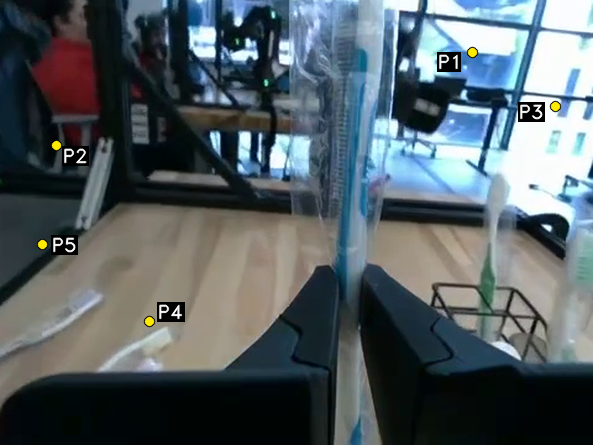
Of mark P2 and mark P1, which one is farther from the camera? mark P1
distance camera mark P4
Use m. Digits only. 0.42
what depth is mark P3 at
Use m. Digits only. 4.38
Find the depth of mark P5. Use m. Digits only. 0.55
